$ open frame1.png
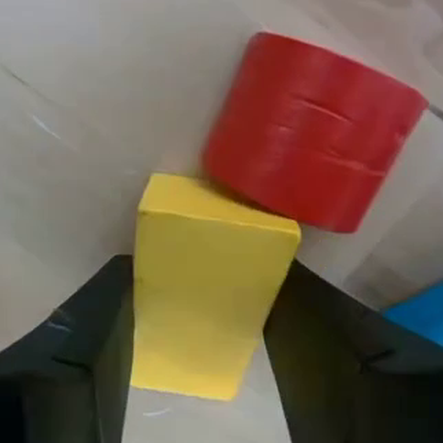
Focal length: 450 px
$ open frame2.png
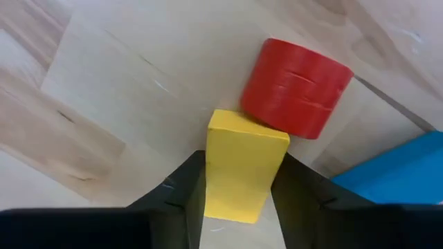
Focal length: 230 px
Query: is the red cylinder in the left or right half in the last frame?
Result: right
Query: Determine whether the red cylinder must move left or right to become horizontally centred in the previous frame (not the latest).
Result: left
